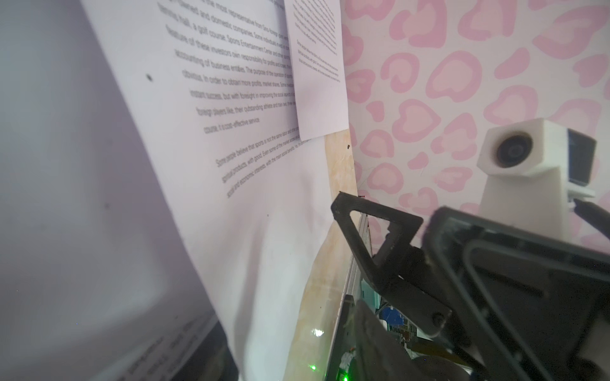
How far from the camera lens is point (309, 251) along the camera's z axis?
202mm

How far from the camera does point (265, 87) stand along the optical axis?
0.452 ft

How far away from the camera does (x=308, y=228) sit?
0.200 m

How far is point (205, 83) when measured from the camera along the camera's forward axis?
0.092 m

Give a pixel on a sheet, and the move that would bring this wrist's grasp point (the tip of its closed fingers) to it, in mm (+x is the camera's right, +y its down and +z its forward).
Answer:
[237, 158], offset (-31, -66, 17)

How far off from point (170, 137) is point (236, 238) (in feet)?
0.183

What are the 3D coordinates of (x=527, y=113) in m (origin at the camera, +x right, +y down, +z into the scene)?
(0.350, -0.109, 0.325)

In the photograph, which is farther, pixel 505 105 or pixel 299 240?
pixel 505 105

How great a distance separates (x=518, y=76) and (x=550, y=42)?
0.042m

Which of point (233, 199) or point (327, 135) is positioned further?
point (327, 135)

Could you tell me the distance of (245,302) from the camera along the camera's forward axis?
4.62 inches

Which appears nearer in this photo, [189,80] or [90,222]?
[90,222]

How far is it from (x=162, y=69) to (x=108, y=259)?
6.1 centimetres

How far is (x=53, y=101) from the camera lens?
5.4 centimetres

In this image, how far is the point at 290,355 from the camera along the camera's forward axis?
167mm

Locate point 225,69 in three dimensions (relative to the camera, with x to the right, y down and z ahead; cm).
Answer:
(-3.6, -5.5, 10.5)

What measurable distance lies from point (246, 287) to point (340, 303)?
21.8cm

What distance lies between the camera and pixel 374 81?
0.373 metres
